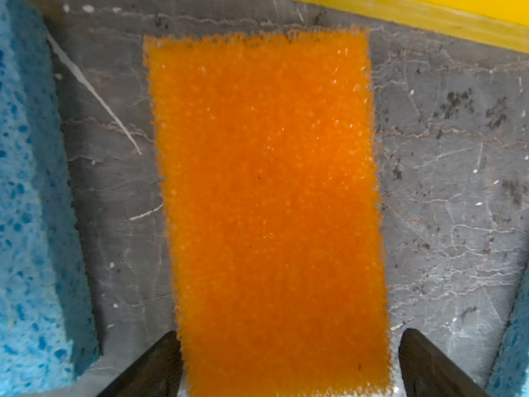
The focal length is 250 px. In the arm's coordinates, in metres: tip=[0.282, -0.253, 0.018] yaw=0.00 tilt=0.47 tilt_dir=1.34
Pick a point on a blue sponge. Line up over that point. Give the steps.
Blue sponge: pixel (15, 334)
Spot straight below the gripper: (289, 351)
Error right in the image ≈ -0.088 m
Error up in the image ≈ 0.014 m
Image right, in the arm's axes = (cos(yaw), sin(yaw)) = (cos(0.00), sin(0.00)) = (1.000, 0.000)
Image up, in the arm's axes = (-sin(yaw), cos(yaw)) = (0.000, 1.000)
Move = error right × image right + error up × image up = -0.088 × (1.000, 0.000) + 0.014 × (0.000, 1.000) = (-0.088, 0.014) m
Target = tip + move = (0.282, -0.253) + (-0.088, 0.014) = (0.194, -0.239) m
Length of the move = √((-0.088)² + 0.014²) = 0.089 m
Lined up to begin with (within 0.02 m)? 0.089 ≥ 0.02, so no
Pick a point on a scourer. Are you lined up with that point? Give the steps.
Scourer: pixel (261, 103)
Spot straight below the gripper: (289, 351)
Error right in the image ≈ -0.010 m
Error up in the image ≈ 0.081 m
Image right, in the arm's axes = (cos(yaw), sin(yaw)) = (cos(0.00), sin(0.00)) = (1.000, 0.000)
Image up, in the arm's axes = (-sin(yaw), cos(yaw)) = (0.000, 1.000)
Move = error right × image right + error up × image up = -0.010 × (1.000, 0.000) + 0.081 × (0.000, 1.000) = (-0.010, 0.081) m
Target = tip + move = (0.282, -0.253) + (-0.010, 0.081) = (0.272, -0.172) m
Length of the move = √((-0.010)² + 0.081²) = 0.082 m
Lined up (within 0.02 m)? 0.082 ≥ 0.02, so no
